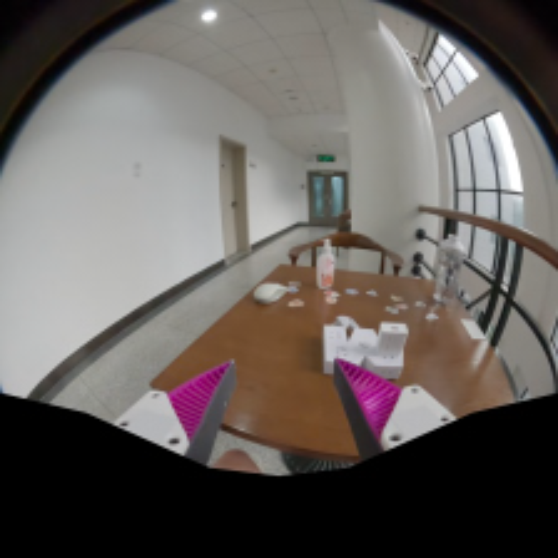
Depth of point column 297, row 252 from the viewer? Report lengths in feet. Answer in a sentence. Point column 297, row 252 sits about 3.7 ft away.
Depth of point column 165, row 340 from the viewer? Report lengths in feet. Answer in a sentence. Point column 165, row 340 sits about 5.0 ft away.
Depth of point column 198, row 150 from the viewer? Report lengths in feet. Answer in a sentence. Point column 198, row 150 sits about 7.9 ft away.
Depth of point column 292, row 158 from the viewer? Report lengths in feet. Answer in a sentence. Point column 292, row 158 sits about 21.5 ft away.
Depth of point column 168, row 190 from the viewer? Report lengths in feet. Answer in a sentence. Point column 168, row 190 sits about 6.7 ft away.
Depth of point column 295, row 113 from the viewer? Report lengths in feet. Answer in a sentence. Point column 295, row 113 sits about 13.5 ft away.
